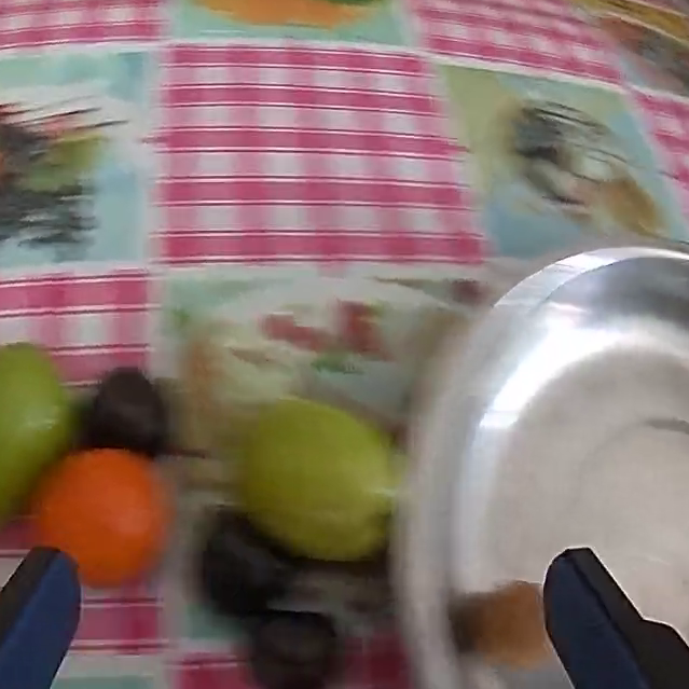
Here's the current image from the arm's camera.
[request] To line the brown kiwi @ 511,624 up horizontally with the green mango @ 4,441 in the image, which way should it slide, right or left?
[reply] left
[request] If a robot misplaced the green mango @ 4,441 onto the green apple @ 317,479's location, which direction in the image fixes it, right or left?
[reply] left
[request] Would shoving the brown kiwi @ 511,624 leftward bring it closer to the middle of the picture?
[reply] yes
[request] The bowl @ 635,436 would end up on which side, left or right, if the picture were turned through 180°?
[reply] left
